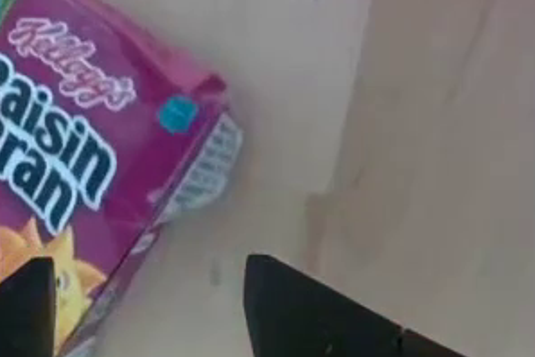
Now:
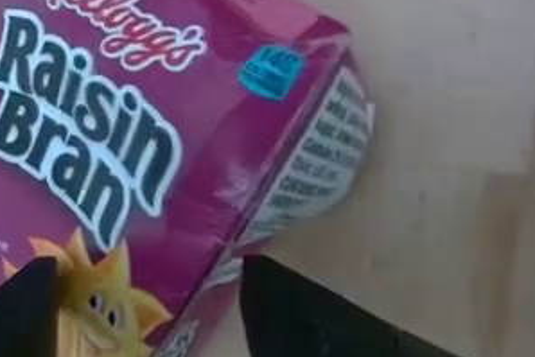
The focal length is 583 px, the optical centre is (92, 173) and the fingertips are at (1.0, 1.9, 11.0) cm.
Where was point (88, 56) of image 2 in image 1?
[49, 92]
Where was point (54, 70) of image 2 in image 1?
[20, 100]
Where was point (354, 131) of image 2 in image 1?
[227, 152]
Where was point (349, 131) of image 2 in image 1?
[224, 152]
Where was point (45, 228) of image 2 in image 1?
[5, 217]
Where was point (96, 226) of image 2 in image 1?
[47, 216]
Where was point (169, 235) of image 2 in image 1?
[105, 223]
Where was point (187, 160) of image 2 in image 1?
[120, 172]
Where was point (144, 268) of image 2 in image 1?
[85, 246]
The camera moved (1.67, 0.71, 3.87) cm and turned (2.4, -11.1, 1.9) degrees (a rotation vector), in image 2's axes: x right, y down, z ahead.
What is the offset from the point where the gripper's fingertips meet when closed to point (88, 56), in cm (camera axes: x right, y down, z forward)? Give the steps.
Same point in image 1: (49, 92)
Lens distortion: small
With the camera's turn undone = (49, 92) rotated by (-2.4, 11.1, -1.9) degrees = (160, 116)
Disparity in x = 160 - 88 = 72 px
Pixels from centre = 160 - 92 = 68 px
Depth = (focal length · move right - pixels from centre · move ahead) / disparity = (583 · 1.67 - 68 · 3.87) / 72 = (973.61 - 263.16) / 72 = 710.45 / 72 = 9.9 cm
Right of the camera = (x - centre x) · depth / focal length = (88 - 92) · 9.9 / 583 = -0.1 cm
Down from the camera = (y - centre y) · depth / focal length = (56 - 173) · 9.9 / 583 = -2.0 cm
Offset = (right, down, depth) - fingertips = (-0.1, -2.0, 9.9) - (1.0, 1.9, 11.0) = (-1.1, -3.9, -1.1) cm
Would the fingertips close on that exact spot? no
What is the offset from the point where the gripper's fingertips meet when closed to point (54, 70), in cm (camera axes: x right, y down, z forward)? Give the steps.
Same point in image 1: (20, 100)
Lens distortion: small
With the camera's turn undone = (20, 100) rotated by (-2.4, 11.1, -1.9) degrees = (131, 126)
Disparity in x = 131 - 54 = 77 px
Pixels from centre = 131 - 92 = 39 px
Depth = (focal length · move right - pixels from centre · move ahead) / disparity = (583 · 1.67 - 39 · 3.87) / 77 = (973.61 - 150.93) / 77 = 822.68 / 77 = 10.7 cm
Right of the camera = (x - centre x) · depth / focal length = (54 - 92) · 10.7 / 583 = -0.7 cm
Down from the camera = (y - centre y) · depth / focal length = (70 - 173) · 10.7 / 583 = -1.9 cm
Offset = (right, down, depth) - fingertips = (-0.7, -1.9, 10.7) - (1.0, 1.9, 11.0) = (-1.7, -3.8, -0.3) cm
Would the fingertips close on that exact spot? no
